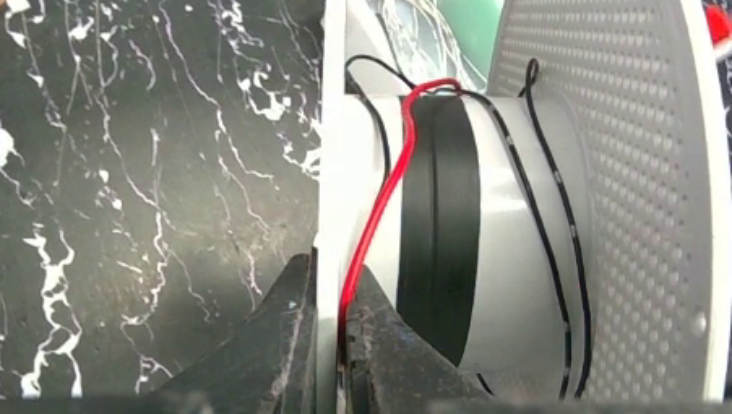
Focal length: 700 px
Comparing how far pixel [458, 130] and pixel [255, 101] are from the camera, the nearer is pixel [458, 130].
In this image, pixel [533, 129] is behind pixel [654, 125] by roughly 4.5 cm.
